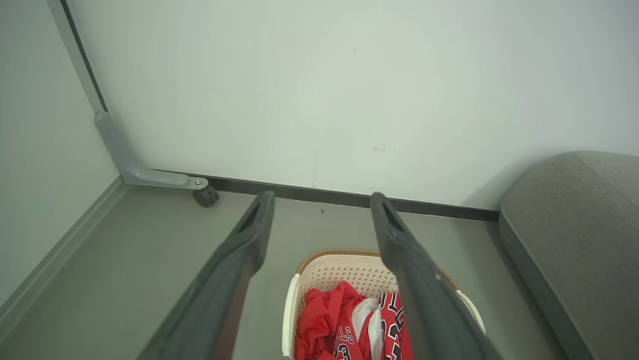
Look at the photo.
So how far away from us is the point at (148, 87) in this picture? 20.2 in
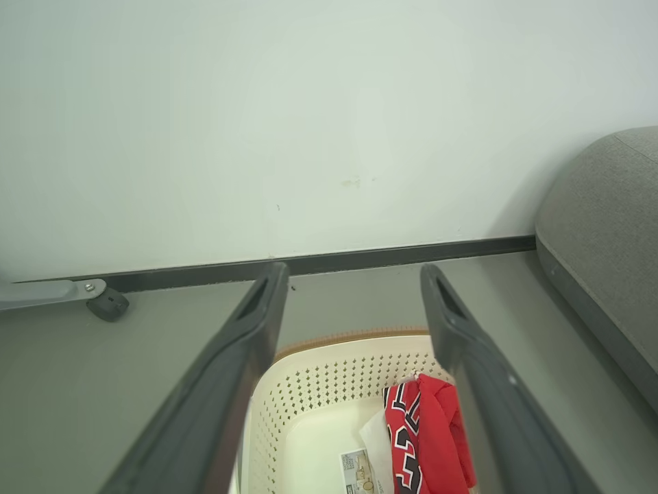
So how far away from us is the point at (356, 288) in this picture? 26.4 in
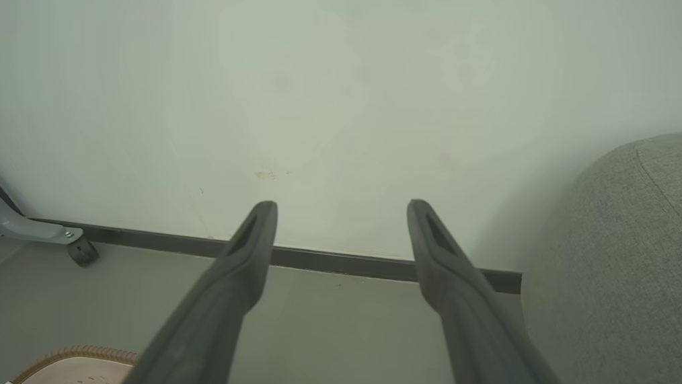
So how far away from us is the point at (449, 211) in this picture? 18.0 in
